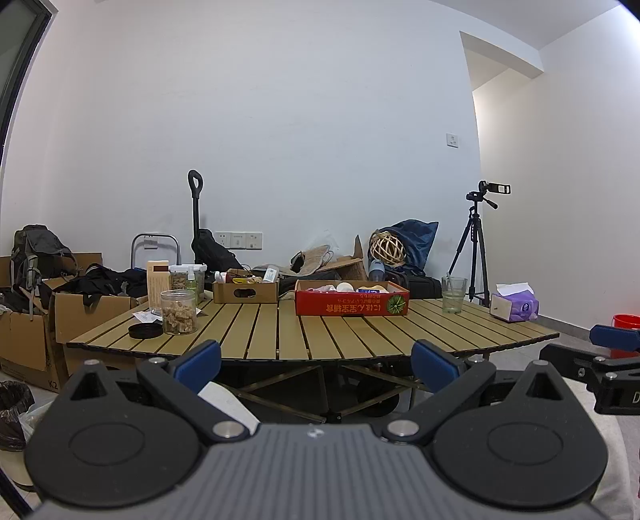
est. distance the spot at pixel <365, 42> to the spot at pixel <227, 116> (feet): 3.4
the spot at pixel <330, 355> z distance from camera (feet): 1.8
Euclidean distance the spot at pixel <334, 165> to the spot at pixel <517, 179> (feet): 6.6
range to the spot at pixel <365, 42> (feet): 5.0
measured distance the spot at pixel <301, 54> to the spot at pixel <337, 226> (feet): 3.7
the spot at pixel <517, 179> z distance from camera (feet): 7.7
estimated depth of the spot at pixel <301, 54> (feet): 4.9
